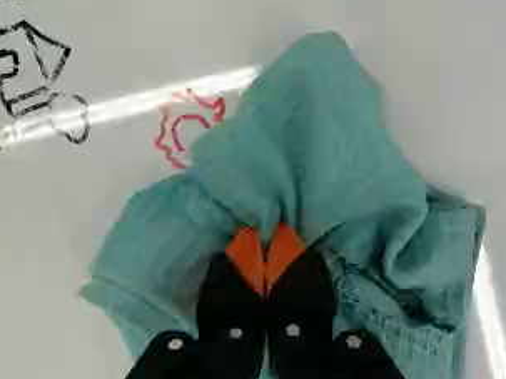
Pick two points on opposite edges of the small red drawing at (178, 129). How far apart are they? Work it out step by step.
Physical size ≈ 3.7 cm
Edge pixels: (162, 152), (202, 97)
Size in pixels = √((202 - 162)² + (152 - 97)²) = 68 px
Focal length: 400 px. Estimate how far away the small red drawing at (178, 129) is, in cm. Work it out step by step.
Distance from the camera = focal length · physical size / size in pixels = 400 · 3.7 / 68 = 21.8 cm
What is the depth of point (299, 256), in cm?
16.0
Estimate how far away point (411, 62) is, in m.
0.216
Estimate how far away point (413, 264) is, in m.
0.197
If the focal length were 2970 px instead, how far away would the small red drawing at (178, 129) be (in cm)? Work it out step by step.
Distance from the camera = focal length · physical size / size in pixels = 2970 · 3.7 / 68 = 161.6 cm
